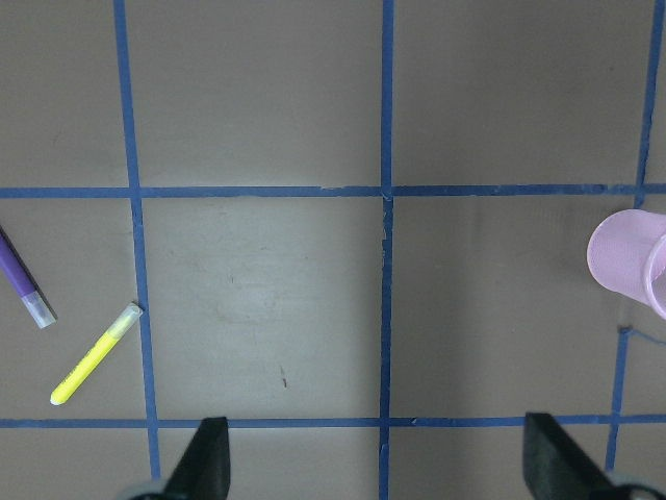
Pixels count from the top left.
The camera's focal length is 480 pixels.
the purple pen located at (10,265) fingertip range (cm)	44.9
